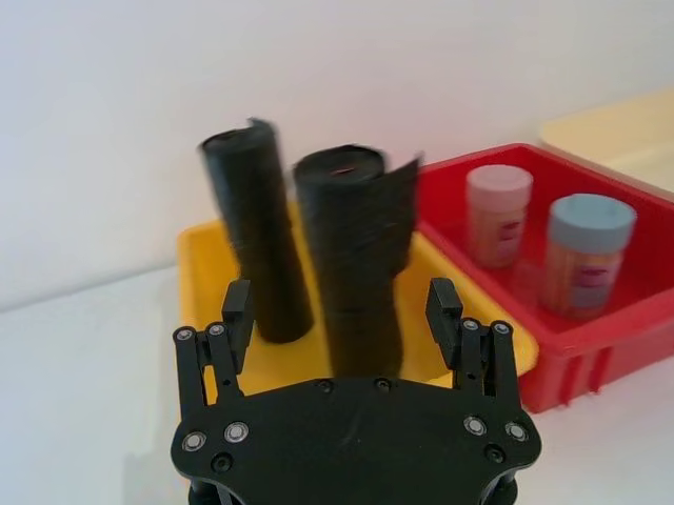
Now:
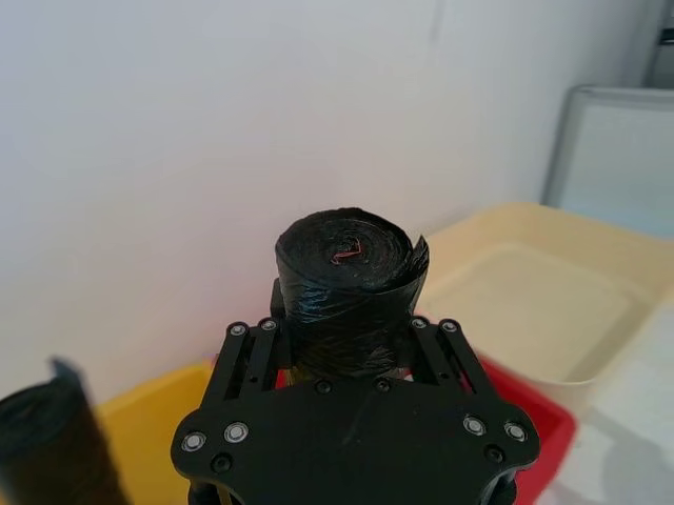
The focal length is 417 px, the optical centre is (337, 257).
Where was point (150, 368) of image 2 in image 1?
hidden
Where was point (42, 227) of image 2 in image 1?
[245, 52]
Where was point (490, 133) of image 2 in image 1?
out of view
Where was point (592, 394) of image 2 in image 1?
out of view
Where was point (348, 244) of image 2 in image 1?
moved
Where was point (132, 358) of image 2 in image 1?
hidden
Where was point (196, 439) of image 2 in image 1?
on the gripper
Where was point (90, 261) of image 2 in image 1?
[277, 90]
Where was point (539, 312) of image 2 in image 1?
out of view
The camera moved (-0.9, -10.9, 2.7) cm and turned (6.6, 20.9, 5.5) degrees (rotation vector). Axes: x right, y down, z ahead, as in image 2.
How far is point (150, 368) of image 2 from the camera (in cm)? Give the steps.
Match in image 1: hidden, so can't triangulate
Depth by eye ≈ 41.7 cm
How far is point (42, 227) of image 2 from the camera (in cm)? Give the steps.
Match in image 1: (245, 52)
Lens distortion: small
Without the rotation = (245, 52) rotated by (-6.6, -20.9, -5.5) degrees = (52, 98)
Disparity in y = 98 − 227 = -129 px
Pixels from centre = 98 − 257 = -159 px
Depth = (focal length × move down − pixels from centre × move ahead) ÷ disparity = (417 × (-10.9) − (-159) × 2.7) ÷ (-129) = (-4545.3 − (-429.3)) ÷ (-129) = -4116 ÷ (-129) = 31.9 cm
